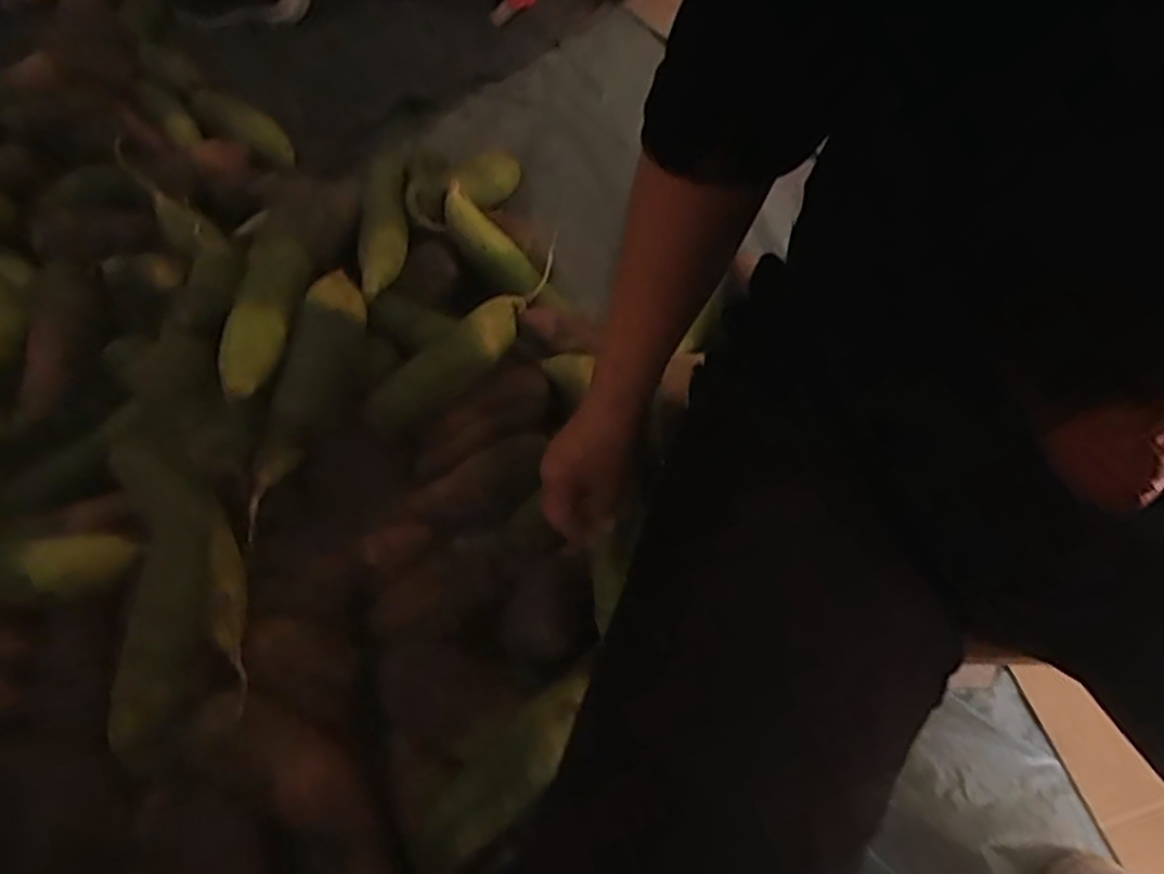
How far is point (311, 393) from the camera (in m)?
0.639
